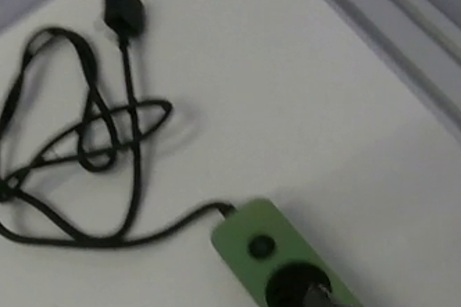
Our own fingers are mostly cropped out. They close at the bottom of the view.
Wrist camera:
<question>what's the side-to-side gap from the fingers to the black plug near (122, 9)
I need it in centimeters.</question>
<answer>Just about 3.1 cm to the left.</answer>
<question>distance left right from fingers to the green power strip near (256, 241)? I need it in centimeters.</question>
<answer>Probably 6.0 cm to the right.</answer>
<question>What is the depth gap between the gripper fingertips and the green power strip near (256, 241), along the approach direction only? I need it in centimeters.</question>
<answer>That'd be 12.8 cm.</answer>
